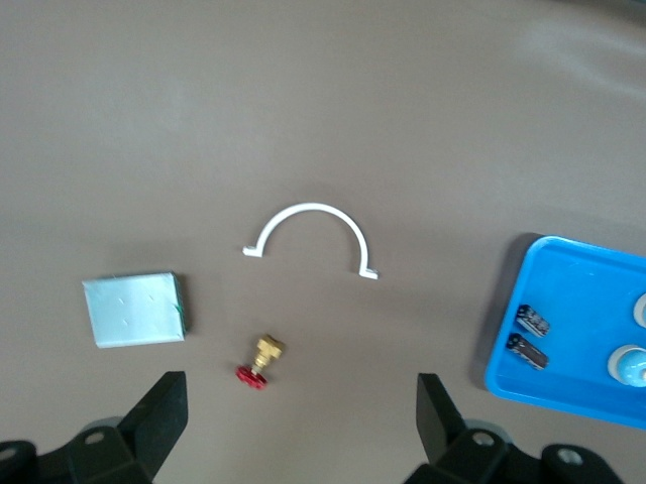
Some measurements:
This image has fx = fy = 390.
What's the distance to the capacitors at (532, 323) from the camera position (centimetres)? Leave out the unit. 58.6
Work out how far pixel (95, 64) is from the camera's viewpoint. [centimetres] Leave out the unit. 53.9
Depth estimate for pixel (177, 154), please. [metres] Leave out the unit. 0.563
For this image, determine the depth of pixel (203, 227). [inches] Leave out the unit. 22.9
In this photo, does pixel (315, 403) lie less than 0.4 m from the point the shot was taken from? no
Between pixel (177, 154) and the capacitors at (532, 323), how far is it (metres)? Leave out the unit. 0.582
